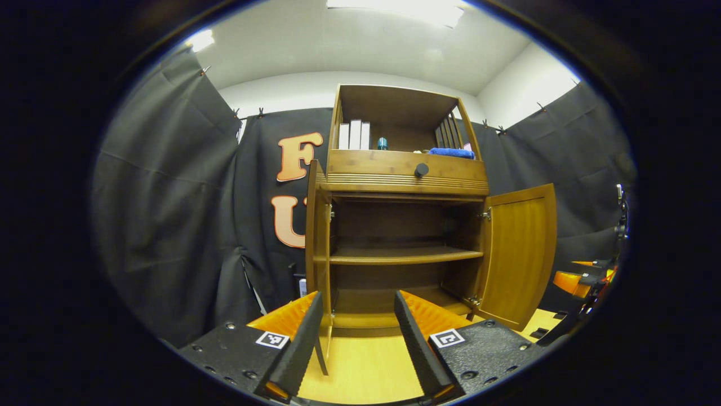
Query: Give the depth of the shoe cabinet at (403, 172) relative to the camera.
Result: 21.0 in
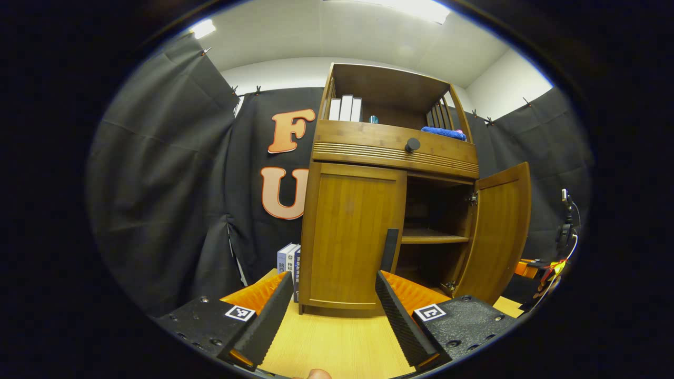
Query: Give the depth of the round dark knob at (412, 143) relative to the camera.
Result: 16.4 in
